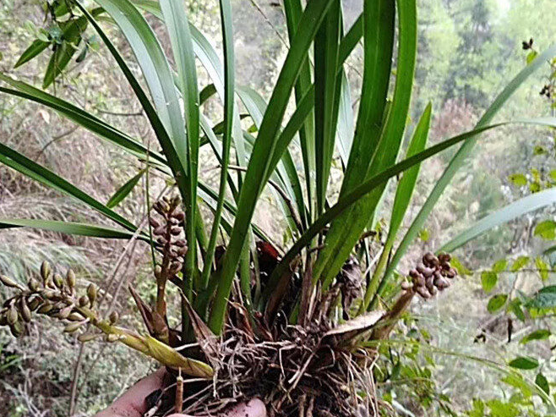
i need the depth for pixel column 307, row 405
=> Close to 49.5 cm.
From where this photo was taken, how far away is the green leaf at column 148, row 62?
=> The green leaf at column 148, row 62 sits about 47.4 cm away.
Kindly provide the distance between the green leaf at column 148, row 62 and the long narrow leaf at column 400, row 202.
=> 18.4 cm or so.
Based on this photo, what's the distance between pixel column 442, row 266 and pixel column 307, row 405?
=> Roughly 12.4 cm in a straight line.
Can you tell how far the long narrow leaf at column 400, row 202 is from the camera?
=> 50.7 cm or so.
